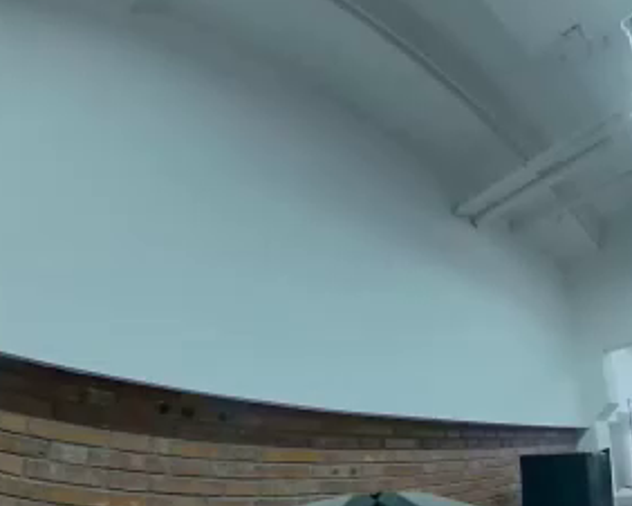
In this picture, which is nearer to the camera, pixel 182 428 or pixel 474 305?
pixel 182 428

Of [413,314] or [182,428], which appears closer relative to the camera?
[182,428]

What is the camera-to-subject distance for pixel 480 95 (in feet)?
6.932

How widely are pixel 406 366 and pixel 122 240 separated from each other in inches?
47.56

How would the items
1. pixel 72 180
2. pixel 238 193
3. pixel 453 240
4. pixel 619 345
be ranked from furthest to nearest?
pixel 619 345 → pixel 453 240 → pixel 238 193 → pixel 72 180

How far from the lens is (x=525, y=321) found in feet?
7.366

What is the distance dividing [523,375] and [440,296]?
938 millimetres

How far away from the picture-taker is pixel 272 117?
167.3 cm

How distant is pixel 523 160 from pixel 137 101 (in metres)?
2.340

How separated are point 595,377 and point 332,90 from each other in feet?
11.187

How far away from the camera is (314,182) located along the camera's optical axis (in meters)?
1.617

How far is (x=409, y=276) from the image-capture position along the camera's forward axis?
168.3 cm

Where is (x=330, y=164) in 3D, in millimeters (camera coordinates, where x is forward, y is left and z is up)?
(1741, -68, 448)

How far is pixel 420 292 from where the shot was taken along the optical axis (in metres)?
1.679

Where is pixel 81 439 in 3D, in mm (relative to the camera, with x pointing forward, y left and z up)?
(809, 711, -502)

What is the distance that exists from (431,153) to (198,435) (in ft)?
7.412

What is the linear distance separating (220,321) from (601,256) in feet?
12.735

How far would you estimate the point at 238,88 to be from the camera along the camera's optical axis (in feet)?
5.397

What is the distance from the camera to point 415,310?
5.250ft

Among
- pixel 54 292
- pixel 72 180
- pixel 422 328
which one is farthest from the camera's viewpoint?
pixel 422 328

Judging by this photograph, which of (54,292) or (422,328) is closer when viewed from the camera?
(54,292)

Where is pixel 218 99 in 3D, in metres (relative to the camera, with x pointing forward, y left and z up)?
(1.538, 0.444, 0.702)

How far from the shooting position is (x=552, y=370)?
87.34 inches
